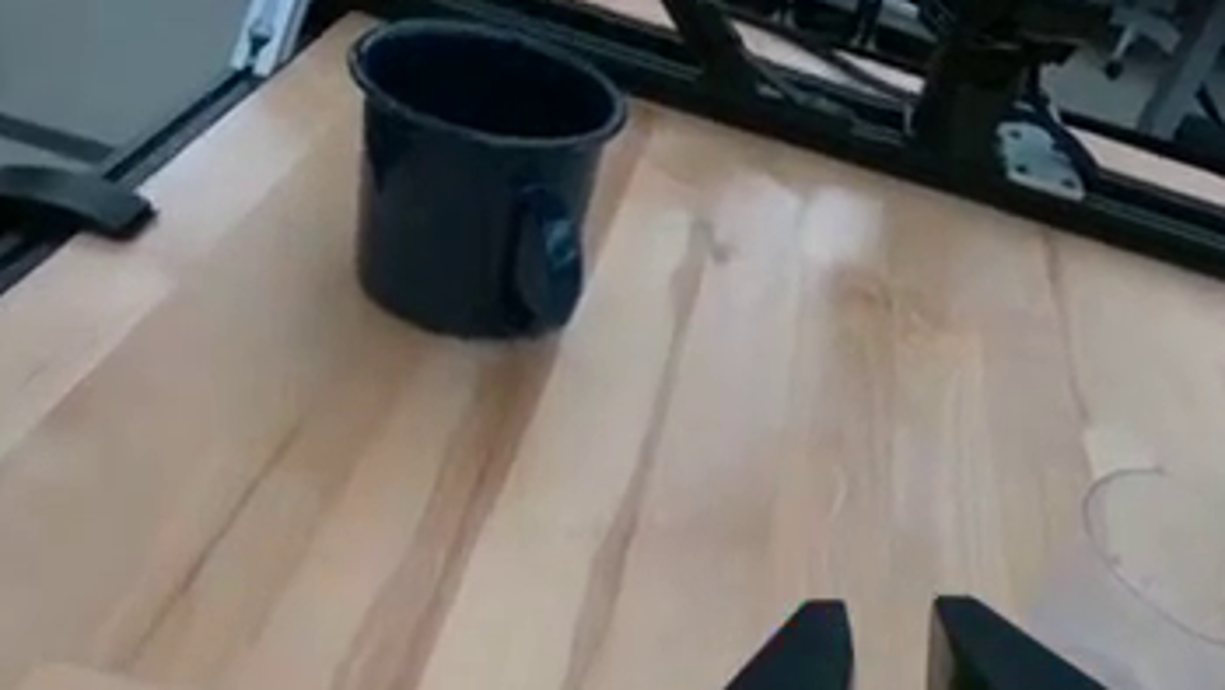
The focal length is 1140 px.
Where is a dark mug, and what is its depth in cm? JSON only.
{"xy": [495, 257], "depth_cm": 41.5}
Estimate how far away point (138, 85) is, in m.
2.057
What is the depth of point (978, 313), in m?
0.576
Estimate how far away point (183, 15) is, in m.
2.316
